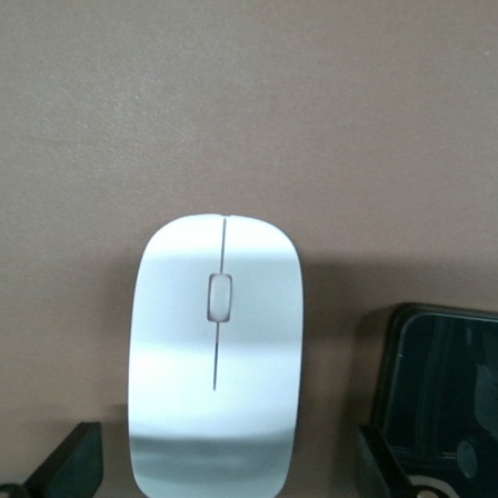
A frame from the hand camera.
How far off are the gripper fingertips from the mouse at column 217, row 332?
approx 1.8 in

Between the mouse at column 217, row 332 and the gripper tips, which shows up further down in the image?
the gripper tips

